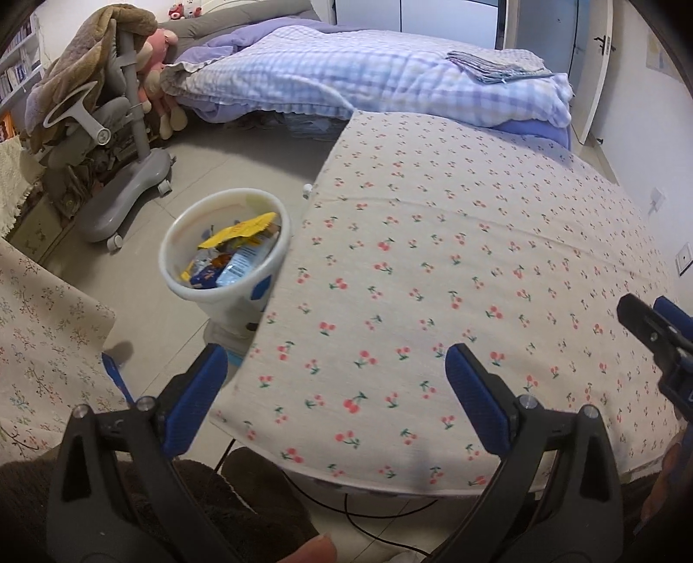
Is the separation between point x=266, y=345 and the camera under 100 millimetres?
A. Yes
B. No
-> B
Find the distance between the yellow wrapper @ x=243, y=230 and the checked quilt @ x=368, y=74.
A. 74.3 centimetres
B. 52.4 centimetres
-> B
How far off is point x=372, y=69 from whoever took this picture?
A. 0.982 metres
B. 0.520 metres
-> B
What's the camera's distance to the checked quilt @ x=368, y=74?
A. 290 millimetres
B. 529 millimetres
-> B
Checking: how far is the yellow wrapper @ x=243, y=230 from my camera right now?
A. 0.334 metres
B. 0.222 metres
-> A
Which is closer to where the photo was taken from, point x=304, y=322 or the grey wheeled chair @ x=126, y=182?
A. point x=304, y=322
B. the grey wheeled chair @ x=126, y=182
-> A
